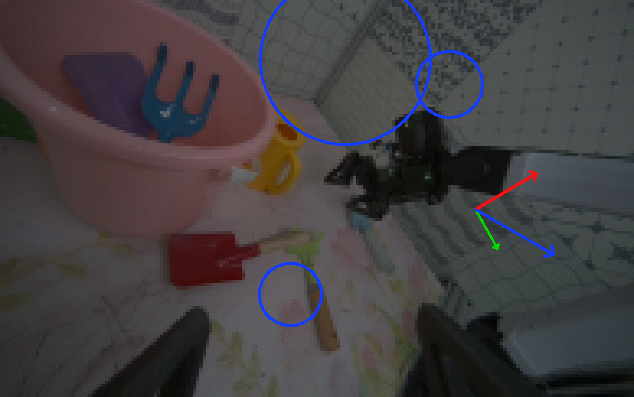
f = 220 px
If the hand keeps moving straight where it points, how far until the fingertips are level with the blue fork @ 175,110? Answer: about 23.2 centimeters
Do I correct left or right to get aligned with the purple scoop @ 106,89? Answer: left
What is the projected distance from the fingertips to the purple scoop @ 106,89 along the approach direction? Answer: about 20.3 centimeters
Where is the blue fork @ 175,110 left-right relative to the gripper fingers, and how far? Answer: 17.3 centimeters to the left
